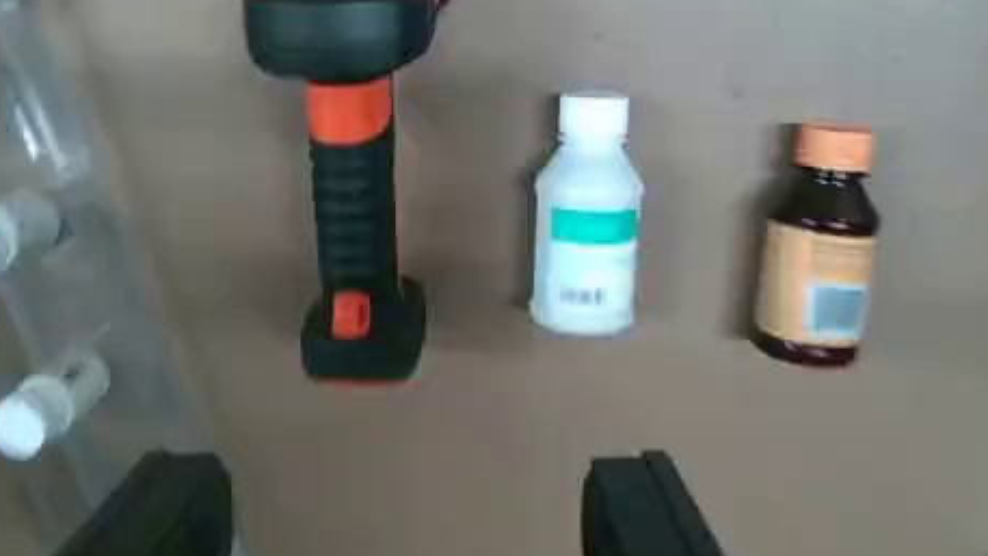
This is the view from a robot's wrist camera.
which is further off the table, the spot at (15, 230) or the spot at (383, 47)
The spot at (383, 47)

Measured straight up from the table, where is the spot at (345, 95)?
8.3 cm

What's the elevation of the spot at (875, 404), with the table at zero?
0.0 cm

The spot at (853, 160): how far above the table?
3.2 cm

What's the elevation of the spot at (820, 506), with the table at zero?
0.0 cm

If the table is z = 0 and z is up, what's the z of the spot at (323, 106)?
8.2 cm

